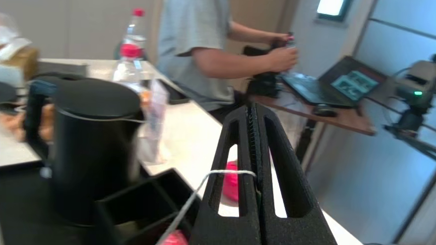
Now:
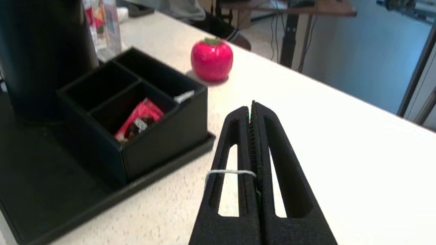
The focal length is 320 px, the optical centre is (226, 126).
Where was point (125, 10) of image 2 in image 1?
[166, 93]
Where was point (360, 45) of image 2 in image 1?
[372, 154]
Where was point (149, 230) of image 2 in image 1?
out of view
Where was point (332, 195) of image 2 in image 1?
out of view
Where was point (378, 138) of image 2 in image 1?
out of view
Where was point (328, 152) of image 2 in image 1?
out of view
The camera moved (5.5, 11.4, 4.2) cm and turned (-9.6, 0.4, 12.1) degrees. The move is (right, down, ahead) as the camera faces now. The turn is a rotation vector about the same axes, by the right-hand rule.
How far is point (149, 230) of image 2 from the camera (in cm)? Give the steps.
In image 1: out of view, so can't triangulate
Estimated depth ≈ 31.6 cm
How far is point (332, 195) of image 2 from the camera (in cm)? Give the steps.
In image 1: out of view, so can't triangulate
Estimated depth ≈ 35.7 cm
